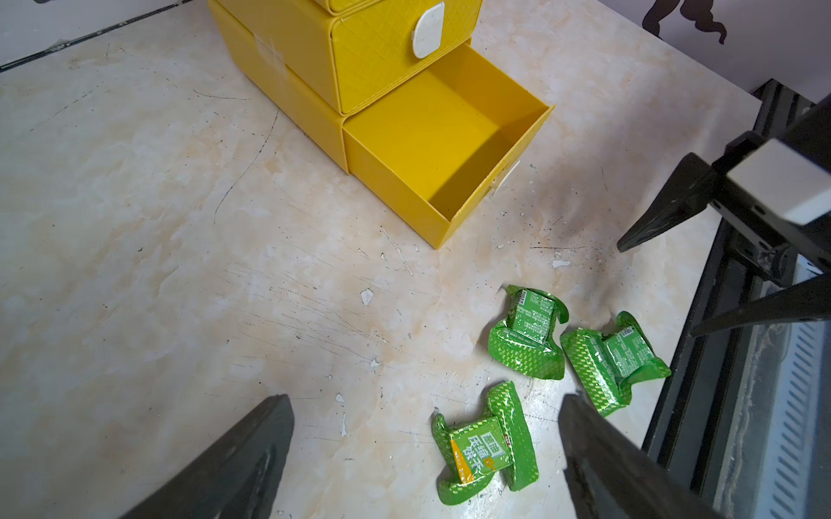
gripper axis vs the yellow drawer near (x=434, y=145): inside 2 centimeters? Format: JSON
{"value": false}
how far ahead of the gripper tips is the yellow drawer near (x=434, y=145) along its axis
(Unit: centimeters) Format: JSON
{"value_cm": 29.5}
